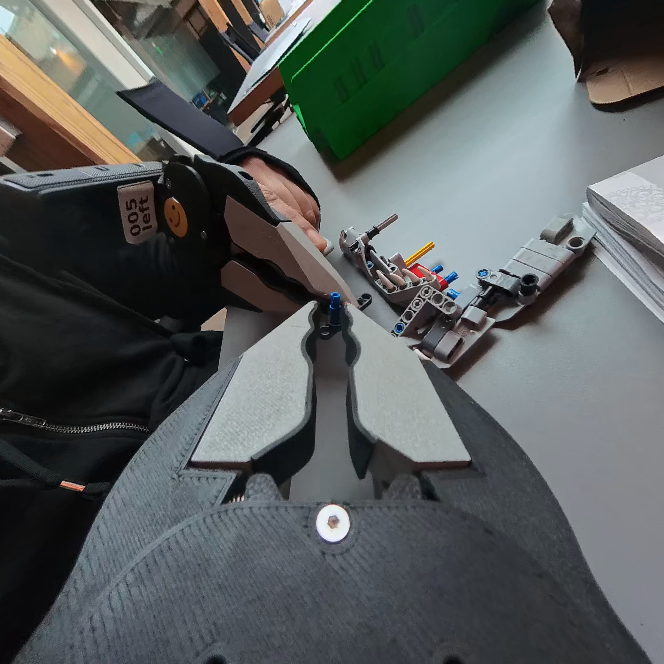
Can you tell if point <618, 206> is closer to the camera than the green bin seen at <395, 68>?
Yes.
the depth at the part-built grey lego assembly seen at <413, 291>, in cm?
~16.5 centimeters.
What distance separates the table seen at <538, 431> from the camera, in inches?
~4.7 inches.
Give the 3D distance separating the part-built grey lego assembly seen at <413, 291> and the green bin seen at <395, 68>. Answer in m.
~0.307 meters.
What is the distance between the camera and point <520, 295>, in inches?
~5.5 inches.
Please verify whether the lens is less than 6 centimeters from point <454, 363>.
No.
